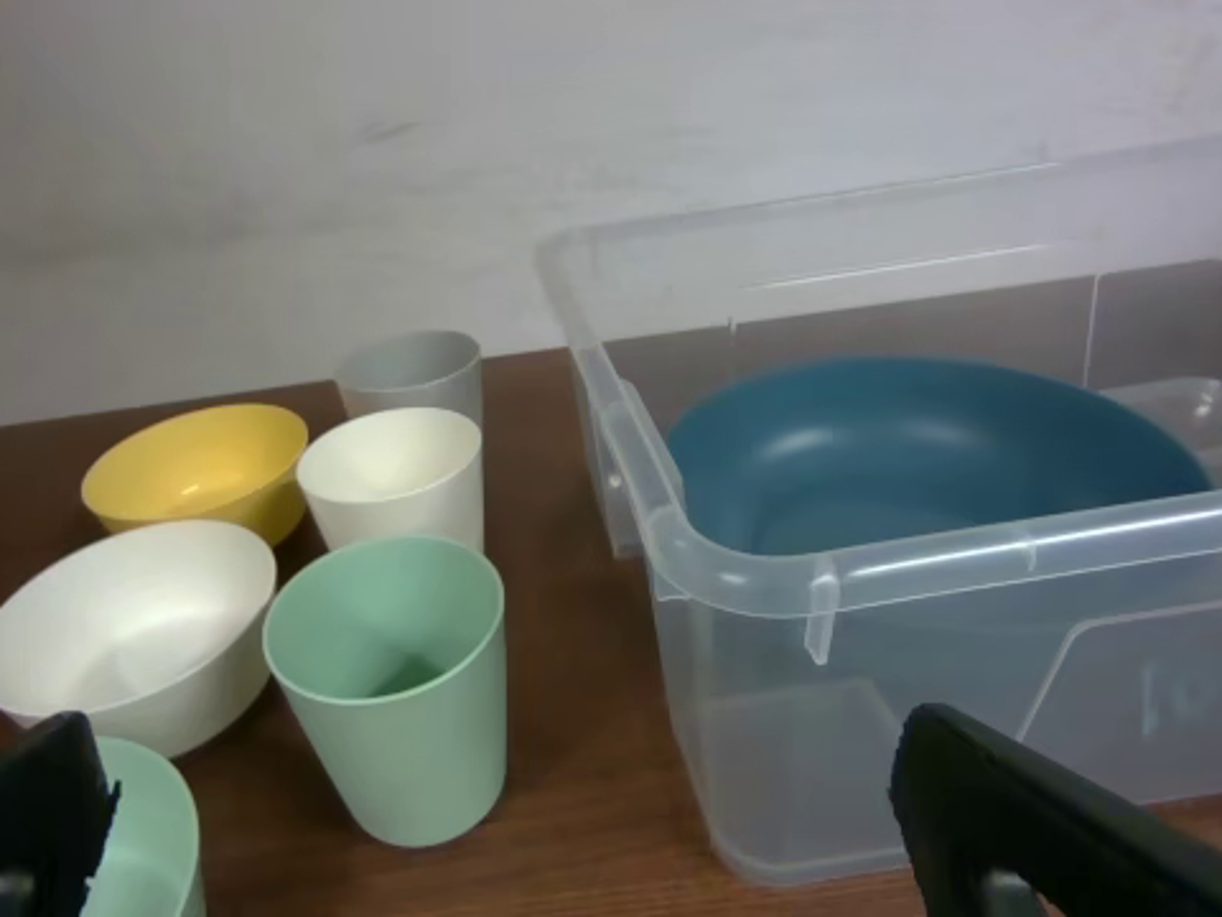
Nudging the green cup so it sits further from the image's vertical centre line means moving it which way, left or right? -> Left.
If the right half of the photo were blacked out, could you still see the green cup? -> Yes.
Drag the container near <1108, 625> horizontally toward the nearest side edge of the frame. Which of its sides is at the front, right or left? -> Right.
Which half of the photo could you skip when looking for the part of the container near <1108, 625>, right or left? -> Left.
